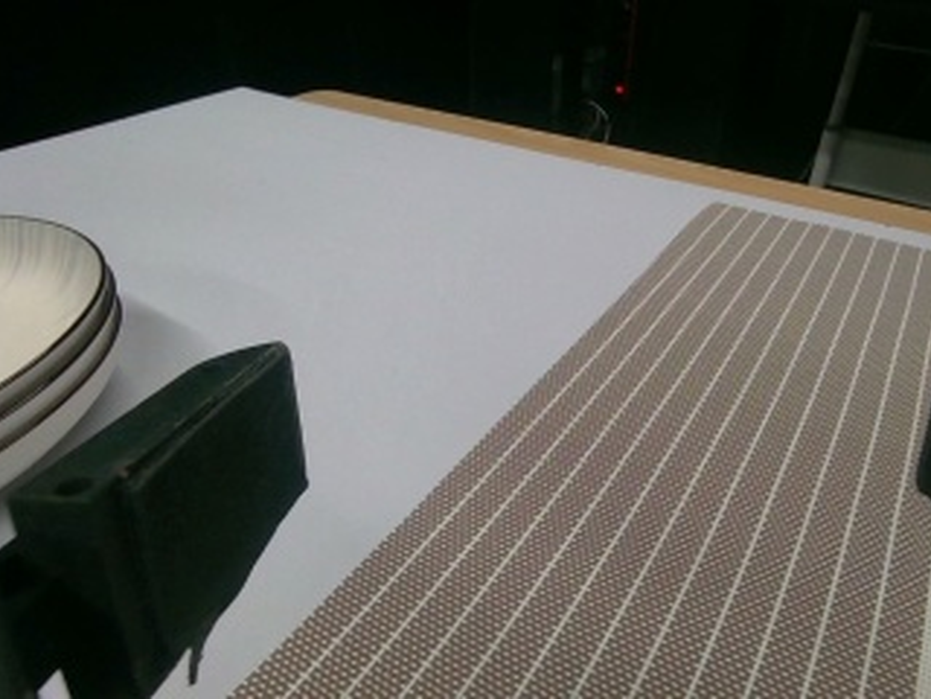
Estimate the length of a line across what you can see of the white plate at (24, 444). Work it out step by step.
Physical span ~ 1.6 cm
Edge pixels: (23, 405), (59, 439)
Span in the image = sqrt((59 - 23)**2 + (439 - 405)**2) = 50 px
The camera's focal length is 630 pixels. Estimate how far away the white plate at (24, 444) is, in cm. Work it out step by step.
Depth = focal length * physical span / span in the image = 630 * 1.6 / 50 = 20.2 cm
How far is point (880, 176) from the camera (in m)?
1.51
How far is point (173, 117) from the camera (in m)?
0.54
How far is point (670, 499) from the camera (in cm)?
21.0
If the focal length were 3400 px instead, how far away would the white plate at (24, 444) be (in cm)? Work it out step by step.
Depth = focal length * physical span / span in the image = 3400 * 1.6 / 50 = 108.8 cm
